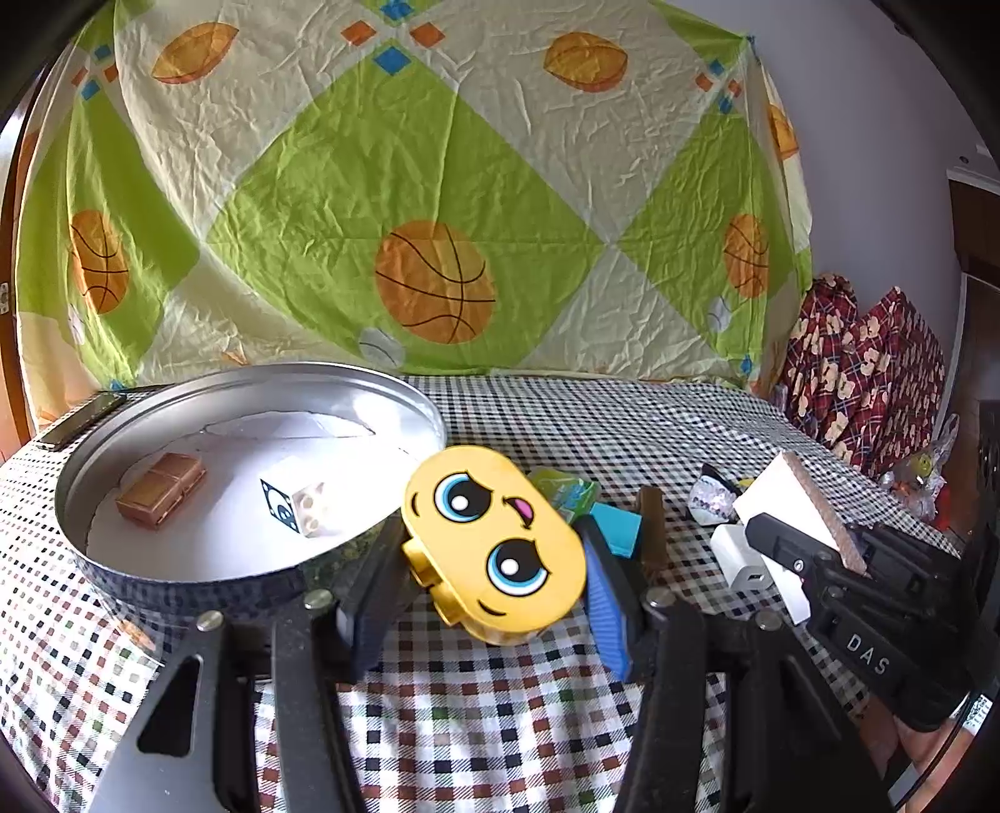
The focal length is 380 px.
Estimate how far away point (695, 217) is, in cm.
48.6
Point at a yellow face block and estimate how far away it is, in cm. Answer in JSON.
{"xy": [494, 551], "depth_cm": 10.1}
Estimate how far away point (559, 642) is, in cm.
16.5
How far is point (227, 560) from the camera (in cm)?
17.6
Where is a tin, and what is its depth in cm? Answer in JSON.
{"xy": [188, 589], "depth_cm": 9.0}
